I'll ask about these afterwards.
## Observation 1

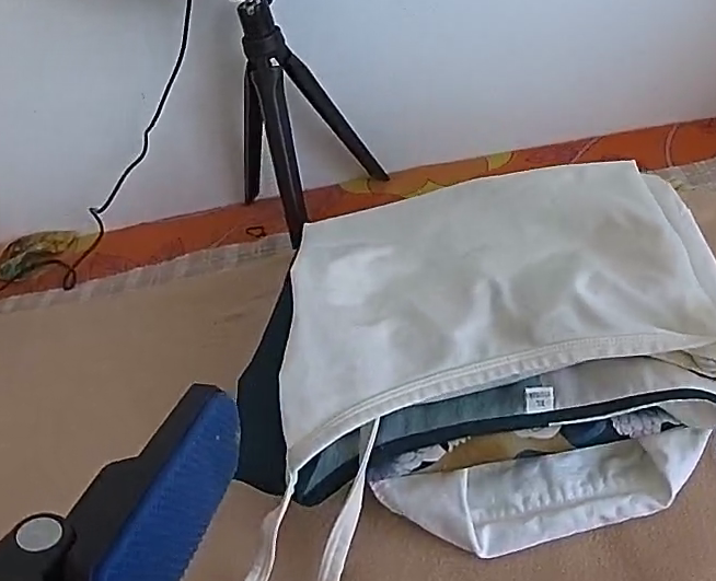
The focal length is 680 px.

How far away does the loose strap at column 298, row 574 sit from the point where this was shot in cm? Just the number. 33.0
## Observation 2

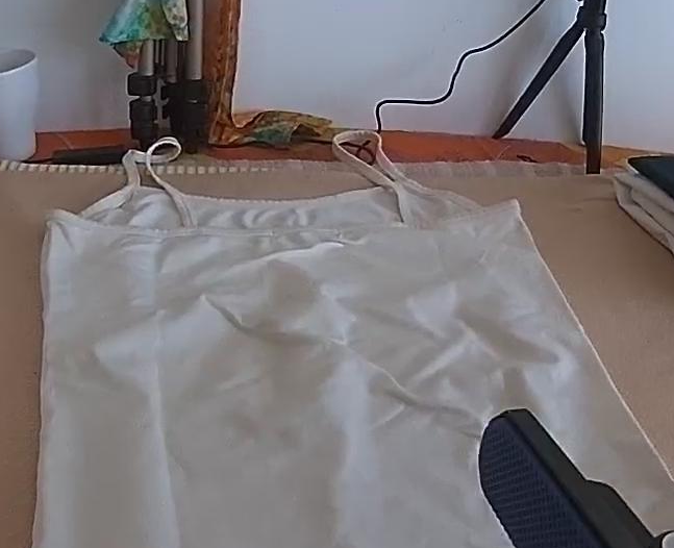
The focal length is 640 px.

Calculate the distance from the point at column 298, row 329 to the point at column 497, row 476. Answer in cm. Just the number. 28.9
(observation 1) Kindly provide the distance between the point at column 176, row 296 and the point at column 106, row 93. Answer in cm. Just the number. 19.9
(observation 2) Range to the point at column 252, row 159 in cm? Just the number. 59.3
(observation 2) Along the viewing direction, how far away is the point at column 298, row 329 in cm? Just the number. 39.0
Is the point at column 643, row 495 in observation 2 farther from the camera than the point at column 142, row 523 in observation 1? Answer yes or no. yes
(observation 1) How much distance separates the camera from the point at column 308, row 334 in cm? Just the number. 34.7
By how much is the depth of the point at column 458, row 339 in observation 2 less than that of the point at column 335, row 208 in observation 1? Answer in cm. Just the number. 19.1
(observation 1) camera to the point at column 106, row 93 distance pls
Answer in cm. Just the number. 56.5
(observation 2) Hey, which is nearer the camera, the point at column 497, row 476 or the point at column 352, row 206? point at column 497, row 476
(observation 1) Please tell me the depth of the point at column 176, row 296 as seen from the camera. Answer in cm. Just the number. 53.5
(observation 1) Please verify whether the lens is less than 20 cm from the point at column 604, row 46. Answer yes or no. no
